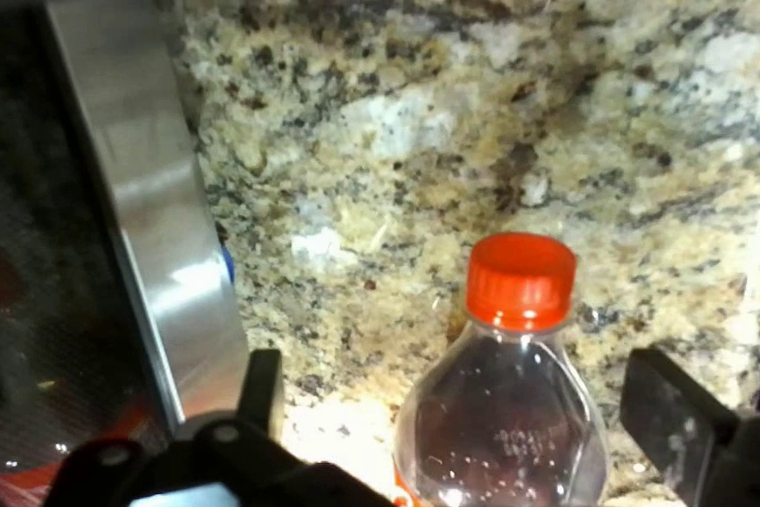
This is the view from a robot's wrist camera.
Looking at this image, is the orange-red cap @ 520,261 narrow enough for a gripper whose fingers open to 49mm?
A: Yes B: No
A
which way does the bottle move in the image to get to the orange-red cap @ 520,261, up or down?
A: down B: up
B
